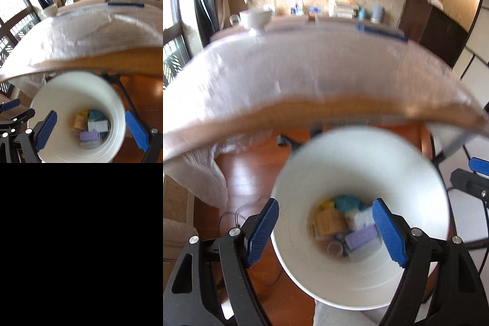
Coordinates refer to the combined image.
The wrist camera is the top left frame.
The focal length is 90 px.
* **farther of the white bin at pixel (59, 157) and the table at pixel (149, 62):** white bin
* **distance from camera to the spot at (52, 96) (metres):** 0.316
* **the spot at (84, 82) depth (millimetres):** 267
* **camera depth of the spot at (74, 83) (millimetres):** 291
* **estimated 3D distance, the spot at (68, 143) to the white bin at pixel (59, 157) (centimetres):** 10.7
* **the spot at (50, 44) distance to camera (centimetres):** 20.3
